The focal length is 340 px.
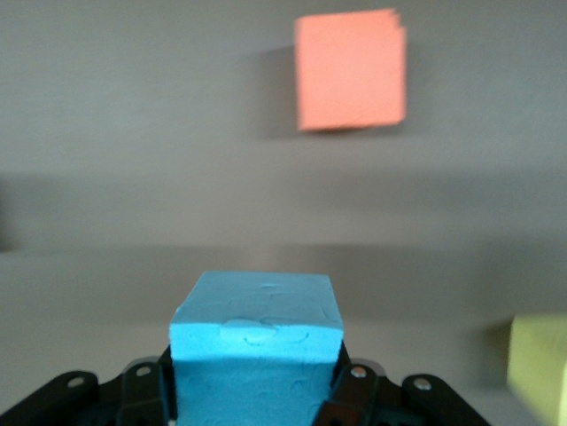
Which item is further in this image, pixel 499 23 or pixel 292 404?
pixel 499 23

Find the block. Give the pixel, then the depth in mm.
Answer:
(257, 346), 116 mm

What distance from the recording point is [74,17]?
0.826 ft

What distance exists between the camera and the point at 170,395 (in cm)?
12.0

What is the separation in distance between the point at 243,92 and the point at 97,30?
0.117 m

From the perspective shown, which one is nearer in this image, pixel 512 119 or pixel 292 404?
pixel 292 404

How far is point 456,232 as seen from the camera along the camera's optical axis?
10.94 inches

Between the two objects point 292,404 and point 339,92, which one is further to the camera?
point 339,92

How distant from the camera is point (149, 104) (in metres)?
0.264

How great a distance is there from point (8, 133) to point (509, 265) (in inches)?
16.62

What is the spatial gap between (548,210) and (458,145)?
9.3 cm

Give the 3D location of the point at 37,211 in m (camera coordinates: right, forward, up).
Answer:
(-0.208, 0.284, 0.002)

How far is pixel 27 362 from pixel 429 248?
0.379 meters

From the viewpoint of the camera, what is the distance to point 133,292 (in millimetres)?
297

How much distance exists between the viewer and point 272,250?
0.935ft

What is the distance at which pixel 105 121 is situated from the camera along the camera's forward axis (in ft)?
0.876

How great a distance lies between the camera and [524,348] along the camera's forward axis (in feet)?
0.920

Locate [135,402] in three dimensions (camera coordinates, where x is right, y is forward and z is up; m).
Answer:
(-0.042, 0.094, -0.052)
